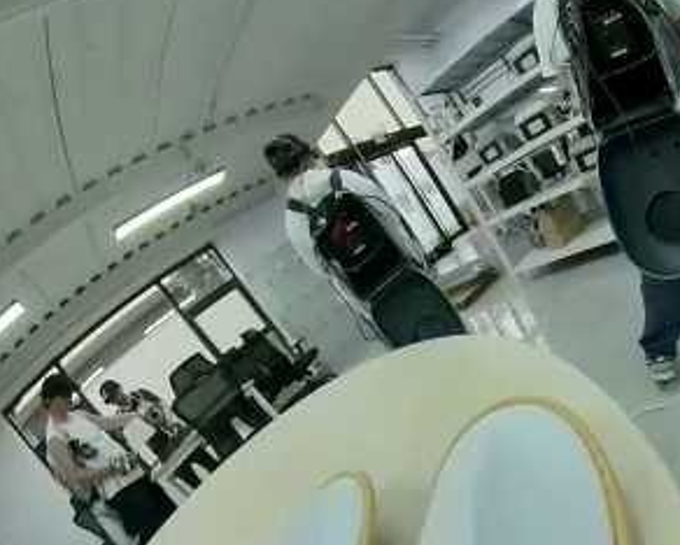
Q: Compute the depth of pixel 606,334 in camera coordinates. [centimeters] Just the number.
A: 147.3
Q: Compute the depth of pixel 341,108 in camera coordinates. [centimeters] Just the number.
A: 464.0
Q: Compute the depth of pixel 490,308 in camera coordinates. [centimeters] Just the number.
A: 298.5
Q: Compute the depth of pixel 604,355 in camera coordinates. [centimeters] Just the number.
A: 134.7
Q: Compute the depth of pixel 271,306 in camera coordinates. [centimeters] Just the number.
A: 512.6
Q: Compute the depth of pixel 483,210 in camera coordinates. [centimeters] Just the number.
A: 321.8
